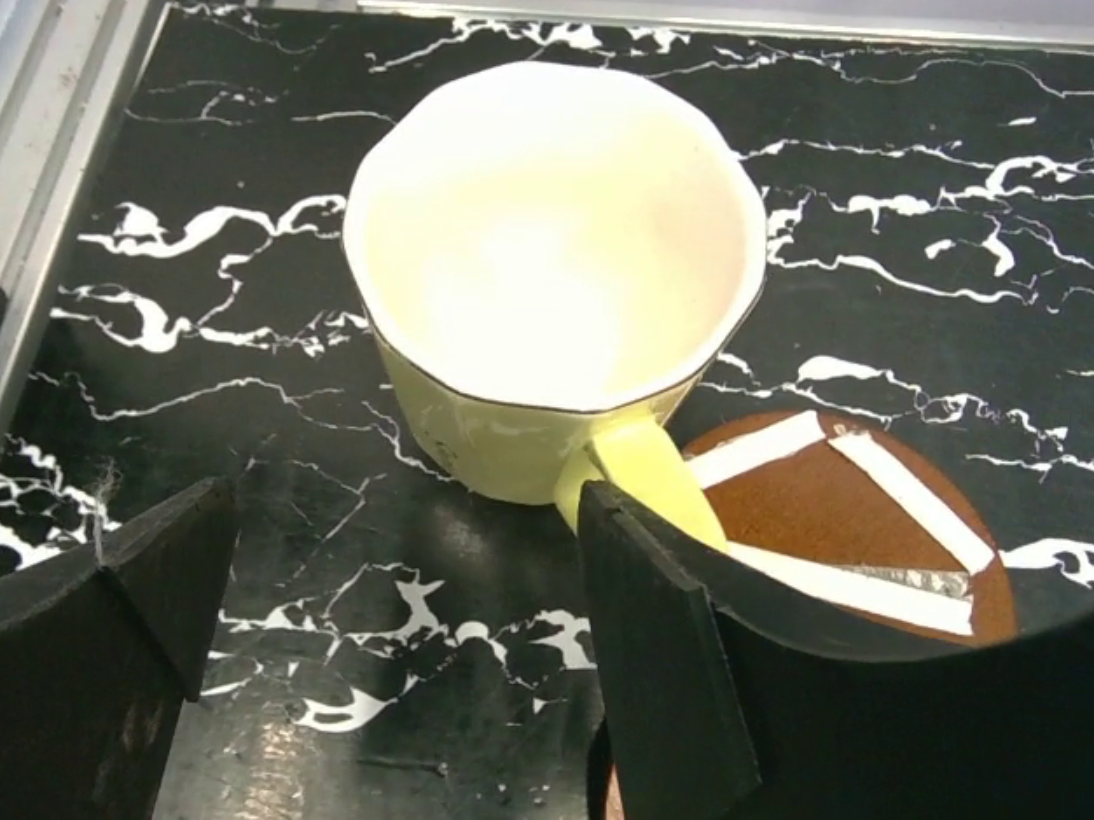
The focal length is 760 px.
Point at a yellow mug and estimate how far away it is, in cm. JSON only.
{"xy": [554, 238], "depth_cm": 17.5}
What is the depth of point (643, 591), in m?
0.103
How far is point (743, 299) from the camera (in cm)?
14.2
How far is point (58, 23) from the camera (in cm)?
34.2
